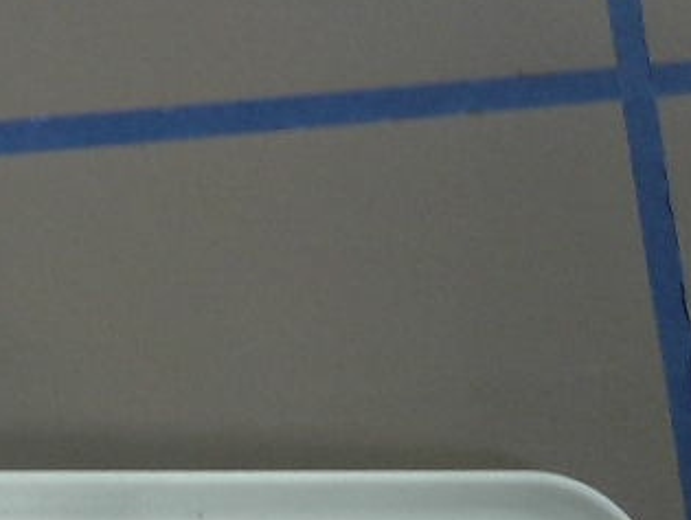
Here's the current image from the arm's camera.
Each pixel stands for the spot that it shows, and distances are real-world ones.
Point (435,88) and point (602,461) are 11.2 cm apart.
The distance of point (439,64) from point (646,102) is about 5.9 cm.
The actual distance between point (106,224) and point (363,51) is close to 8.6 cm.
The depth of point (363,51) is 28.8 cm.
Along the camera's viewing axis, point (435,88) is 28.9 cm out.
The depth of point (439,64) is 29.0 cm.
Looking through the camera, point (602,461) is about 27.5 cm away.
